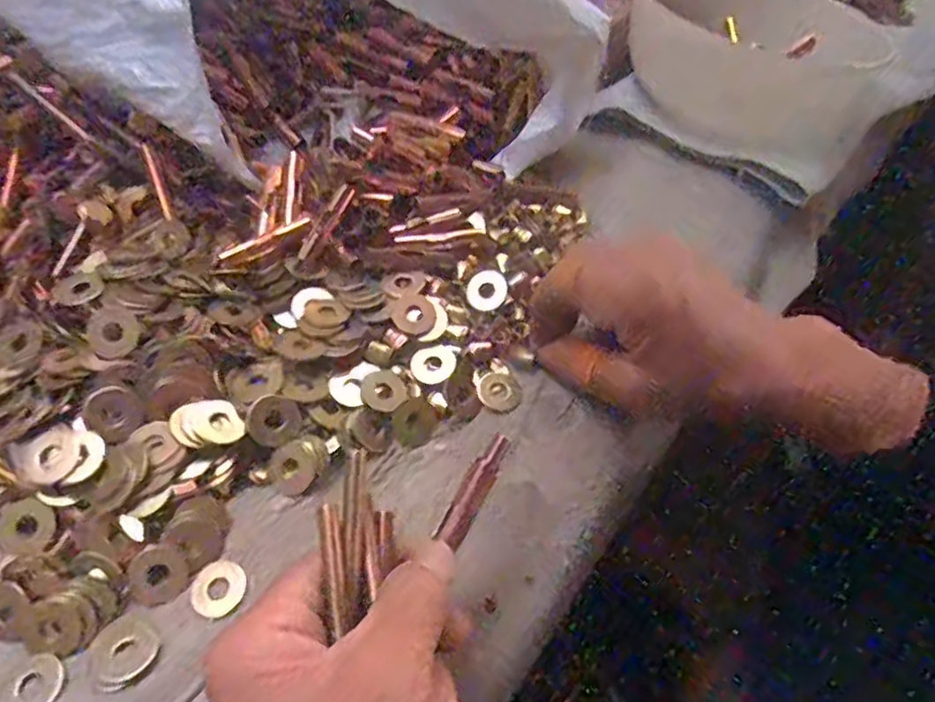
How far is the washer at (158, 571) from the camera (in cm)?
25.2
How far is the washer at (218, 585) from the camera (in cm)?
25.2
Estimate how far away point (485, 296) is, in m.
0.330
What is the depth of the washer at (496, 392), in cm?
31.3
